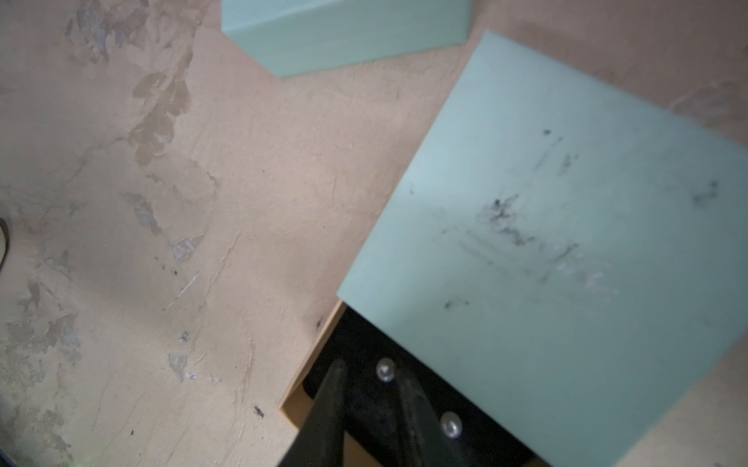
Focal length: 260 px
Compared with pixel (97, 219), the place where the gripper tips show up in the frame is lower.
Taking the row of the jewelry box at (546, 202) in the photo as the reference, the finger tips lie below it.
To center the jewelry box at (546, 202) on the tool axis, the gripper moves 5.3 centimetres to the right and 6.0 centimetres up.
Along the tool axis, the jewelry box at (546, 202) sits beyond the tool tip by 1.3 centimetres.
